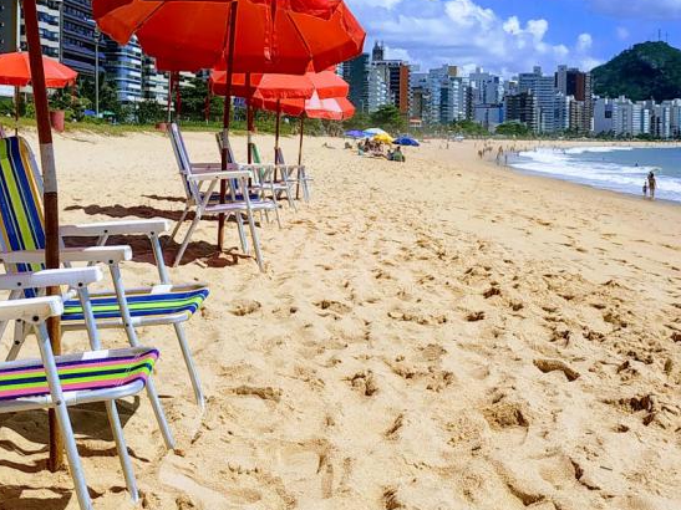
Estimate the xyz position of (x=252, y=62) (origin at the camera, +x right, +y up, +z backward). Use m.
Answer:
(-0.86, 1.93, -8.42)

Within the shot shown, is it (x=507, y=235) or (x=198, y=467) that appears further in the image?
(x=507, y=235)

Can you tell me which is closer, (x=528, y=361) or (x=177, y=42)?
(x=528, y=361)

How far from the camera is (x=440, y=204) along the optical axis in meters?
13.5

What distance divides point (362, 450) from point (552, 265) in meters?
4.42

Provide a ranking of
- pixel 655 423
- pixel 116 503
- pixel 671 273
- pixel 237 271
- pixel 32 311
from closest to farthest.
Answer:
pixel 32 311 → pixel 116 503 → pixel 655 423 → pixel 237 271 → pixel 671 273

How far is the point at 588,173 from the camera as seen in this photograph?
3940 cm

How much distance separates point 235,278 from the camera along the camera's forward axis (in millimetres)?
5736

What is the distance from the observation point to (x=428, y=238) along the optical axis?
8.18 metres

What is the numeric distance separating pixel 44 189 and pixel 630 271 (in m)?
5.59

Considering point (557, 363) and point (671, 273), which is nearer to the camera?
point (557, 363)

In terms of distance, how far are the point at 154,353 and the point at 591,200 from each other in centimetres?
1795

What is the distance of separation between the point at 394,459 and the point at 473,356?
123cm

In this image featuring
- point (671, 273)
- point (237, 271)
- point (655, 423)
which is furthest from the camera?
point (671, 273)

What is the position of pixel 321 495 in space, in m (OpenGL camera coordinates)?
(-0.05, -0.77, -2.68)

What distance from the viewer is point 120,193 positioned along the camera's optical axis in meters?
11.5

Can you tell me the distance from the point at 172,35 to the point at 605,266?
4.61 meters

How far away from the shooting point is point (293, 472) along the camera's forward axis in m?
2.86

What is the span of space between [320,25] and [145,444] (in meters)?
5.10

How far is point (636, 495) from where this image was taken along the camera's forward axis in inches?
105

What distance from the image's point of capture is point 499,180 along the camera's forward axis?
25.2 m

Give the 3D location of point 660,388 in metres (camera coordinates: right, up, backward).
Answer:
(1.44, -0.60, -3.64)

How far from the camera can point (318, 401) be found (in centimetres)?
347
